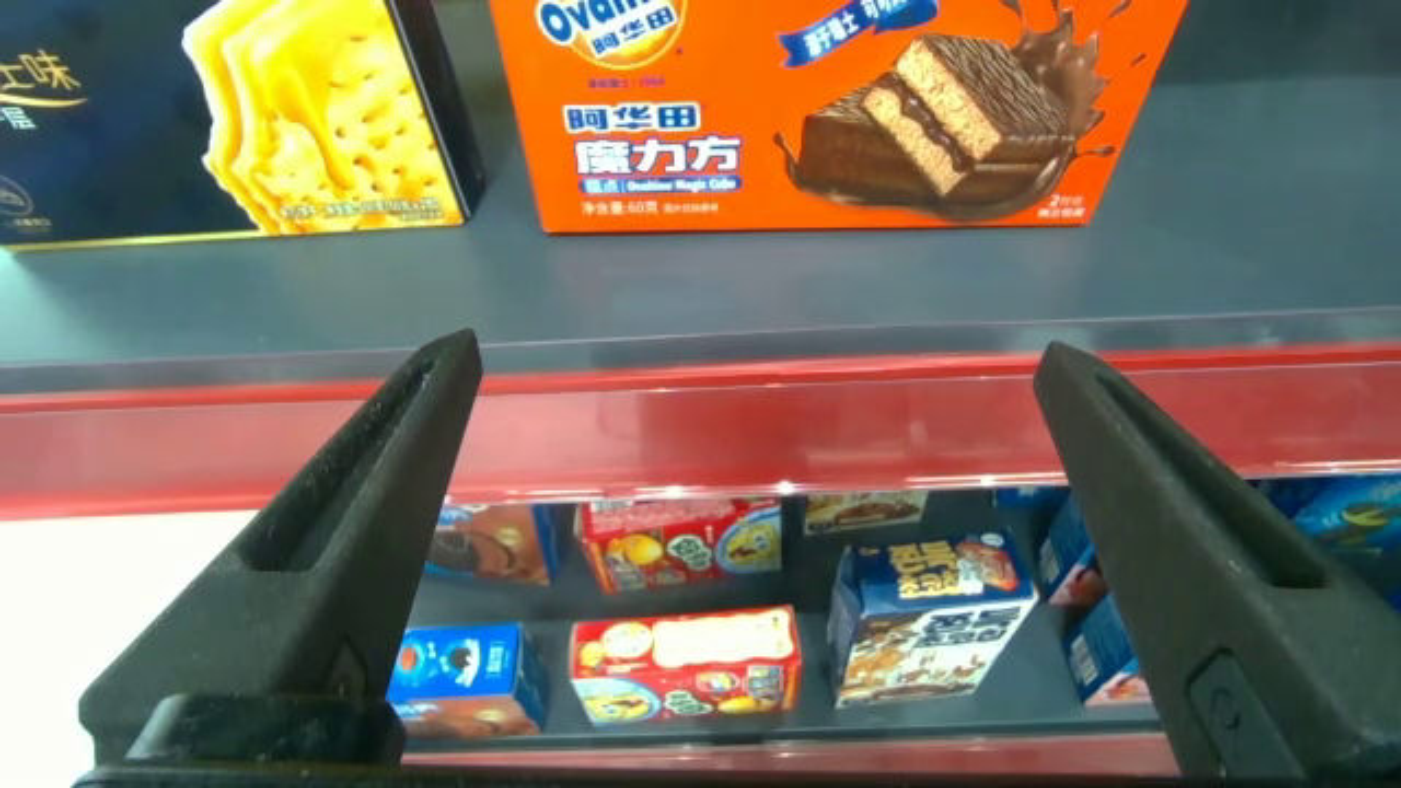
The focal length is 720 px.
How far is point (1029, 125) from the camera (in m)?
0.21
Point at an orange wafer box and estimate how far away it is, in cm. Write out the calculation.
Pixel: (723, 112)
Opposite edges: (517, 116), (1137, 116)
Apparent size = 1137 − 517 = 620 px
Physical size ≈ 17.7 cm
Distance = focal length × physical size ÷ apparent size = 720 × 17.7 ÷ 620 = 20.6 cm
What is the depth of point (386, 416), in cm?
10.3
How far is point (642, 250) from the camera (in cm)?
23.0
